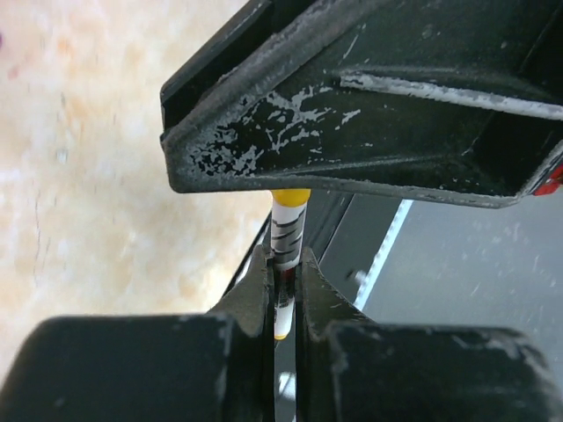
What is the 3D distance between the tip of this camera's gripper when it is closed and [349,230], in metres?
0.199

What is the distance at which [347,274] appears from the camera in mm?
335

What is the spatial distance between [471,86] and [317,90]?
0.104ft

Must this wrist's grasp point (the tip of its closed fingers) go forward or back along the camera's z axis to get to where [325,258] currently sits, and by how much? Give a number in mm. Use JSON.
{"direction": "forward", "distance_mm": 178}

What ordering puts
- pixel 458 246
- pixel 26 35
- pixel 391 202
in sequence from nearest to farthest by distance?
1. pixel 26 35
2. pixel 391 202
3. pixel 458 246

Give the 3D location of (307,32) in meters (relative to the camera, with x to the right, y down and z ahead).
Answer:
(0.004, -0.030, 0.057)

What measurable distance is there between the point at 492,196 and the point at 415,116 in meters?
0.031

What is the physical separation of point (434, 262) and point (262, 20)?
1.202ft

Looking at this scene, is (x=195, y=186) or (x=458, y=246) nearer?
(x=195, y=186)

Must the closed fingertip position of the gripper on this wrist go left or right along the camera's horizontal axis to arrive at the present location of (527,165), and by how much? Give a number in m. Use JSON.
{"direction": "right", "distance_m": 0.053}

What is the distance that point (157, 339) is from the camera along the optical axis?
0.033m

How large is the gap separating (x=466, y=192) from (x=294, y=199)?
1.87 inches

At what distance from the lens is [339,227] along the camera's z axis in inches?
13.15

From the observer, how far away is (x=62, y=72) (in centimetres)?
26.0

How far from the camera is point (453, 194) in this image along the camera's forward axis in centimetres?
8.4

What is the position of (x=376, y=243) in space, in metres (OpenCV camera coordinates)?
(0.092, 0.033, 0.350)

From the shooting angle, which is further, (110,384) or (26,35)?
(26,35)

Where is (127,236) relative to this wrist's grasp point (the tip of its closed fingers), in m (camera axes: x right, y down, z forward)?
(-0.127, 0.001, 0.123)

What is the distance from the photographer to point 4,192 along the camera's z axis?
244 millimetres

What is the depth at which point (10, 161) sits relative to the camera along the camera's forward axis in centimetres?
24.6

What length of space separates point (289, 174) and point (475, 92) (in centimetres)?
4.1

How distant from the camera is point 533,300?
1.398 ft

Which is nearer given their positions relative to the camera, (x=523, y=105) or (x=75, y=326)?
(x=75, y=326)

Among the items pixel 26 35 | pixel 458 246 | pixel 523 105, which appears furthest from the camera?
pixel 458 246

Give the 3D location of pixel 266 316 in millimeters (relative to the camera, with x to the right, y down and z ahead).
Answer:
(-4, 24, 78)

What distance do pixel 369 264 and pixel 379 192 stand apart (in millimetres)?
276

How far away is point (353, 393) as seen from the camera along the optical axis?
0.030 metres
